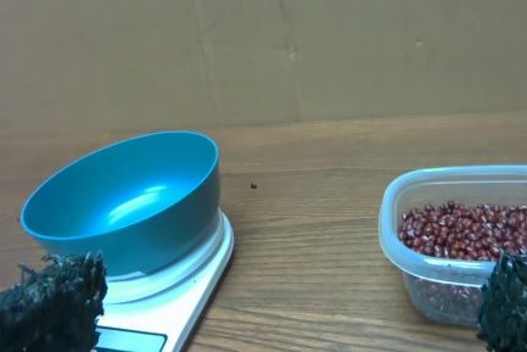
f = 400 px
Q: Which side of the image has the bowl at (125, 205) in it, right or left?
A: left
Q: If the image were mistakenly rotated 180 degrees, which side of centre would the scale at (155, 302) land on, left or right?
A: right
